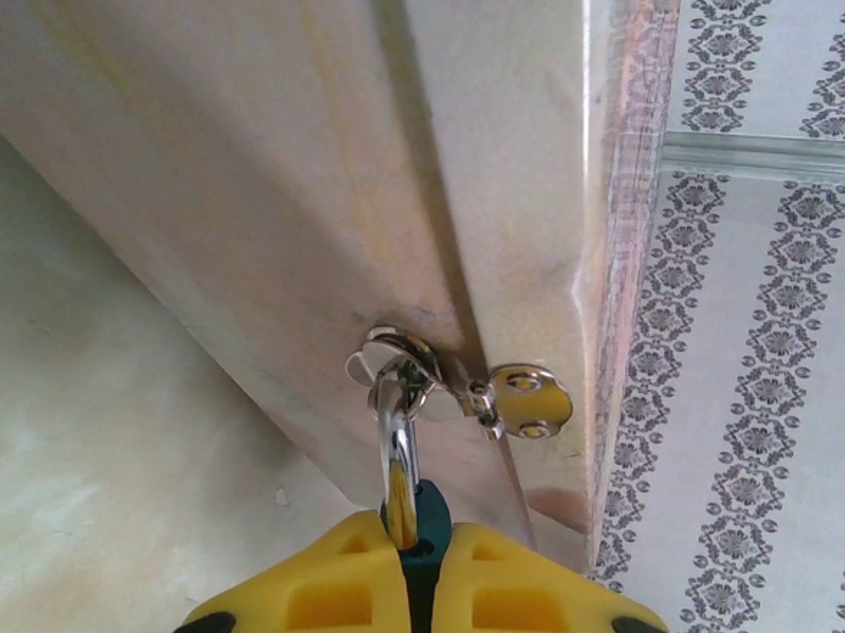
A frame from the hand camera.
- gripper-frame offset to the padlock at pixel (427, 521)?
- 0.1 centimetres right, 1.1 centimetres up, 0.3 centimetres back
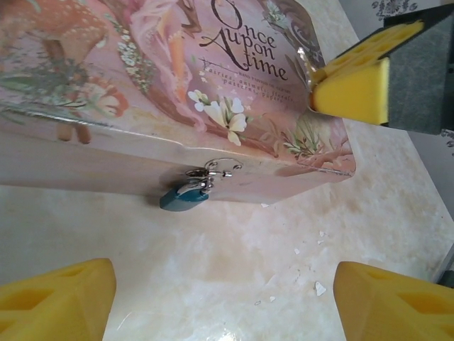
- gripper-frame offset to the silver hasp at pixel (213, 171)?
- 0.6 centimetres left, 0.6 centimetres up, 6.8 centimetres forward
